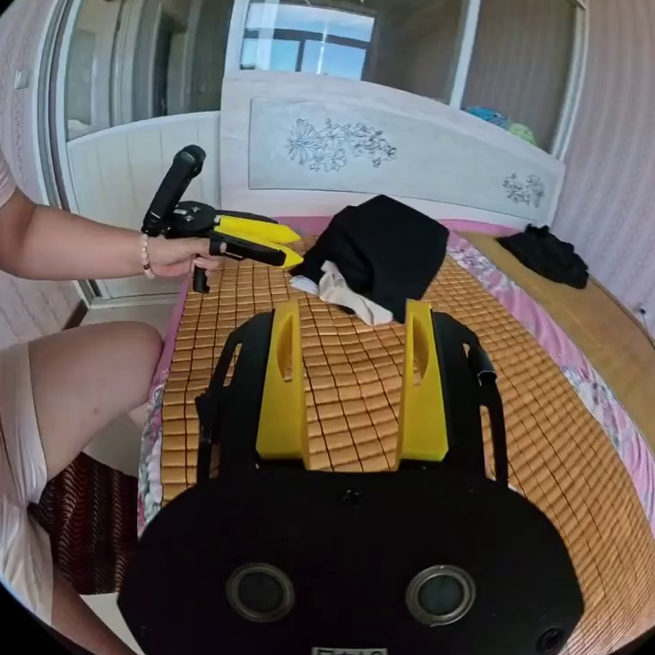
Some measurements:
Q: How far into the scene is the spot at pixel x=383, y=329, counting from the camera?
a: 21.7 in
b: 39.6 in
A: a
Q: camera to the spot at pixel x=448, y=300 distance pls
a: 5.7 in
b: 12.1 in
c: 25.6 in
A: c
Q: Compare the depth of the spot at pixel x=416, y=290 and the spot at pixel x=350, y=389. Which is farther?
a: the spot at pixel x=416, y=290
b: the spot at pixel x=350, y=389
A: a
Q: What's the camera depth reading for the spot at pixel x=164, y=456?
a: 6.0 in
b: 2.9 in
c: 12.6 in
A: c
